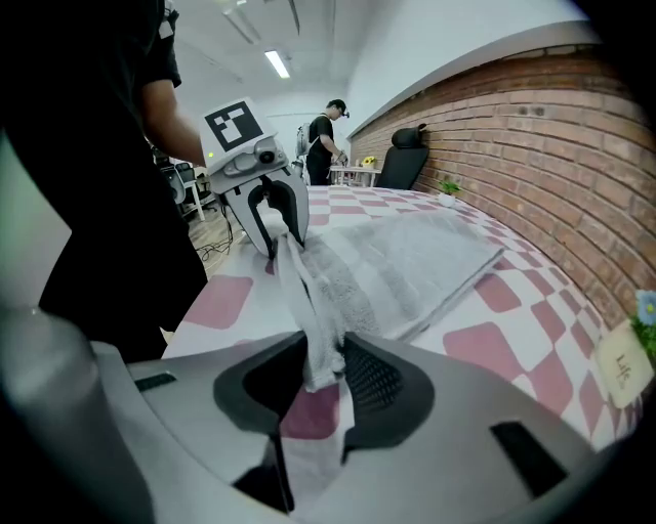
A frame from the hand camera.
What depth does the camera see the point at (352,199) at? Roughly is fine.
46 cm
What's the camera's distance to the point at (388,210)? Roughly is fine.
38 cm
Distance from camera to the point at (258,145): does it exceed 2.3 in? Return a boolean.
true
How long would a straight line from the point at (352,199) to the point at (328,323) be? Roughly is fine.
43 cm
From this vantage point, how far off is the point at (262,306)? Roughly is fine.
14 cm
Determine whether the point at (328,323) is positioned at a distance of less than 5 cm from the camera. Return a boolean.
false
